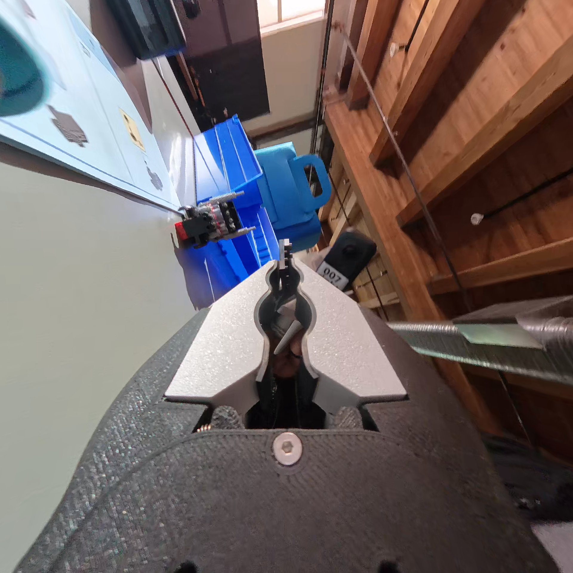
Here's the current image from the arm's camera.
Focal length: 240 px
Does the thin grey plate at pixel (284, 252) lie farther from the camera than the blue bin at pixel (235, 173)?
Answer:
Nope.
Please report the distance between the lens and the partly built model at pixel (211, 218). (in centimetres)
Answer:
23.3 centimetres.
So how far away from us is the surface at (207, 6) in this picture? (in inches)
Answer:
111.9 inches.
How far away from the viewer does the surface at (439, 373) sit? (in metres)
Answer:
3.744 metres.
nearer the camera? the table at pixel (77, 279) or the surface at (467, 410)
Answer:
The table at pixel (77, 279).
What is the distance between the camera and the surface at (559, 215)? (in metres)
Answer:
2.119 metres.
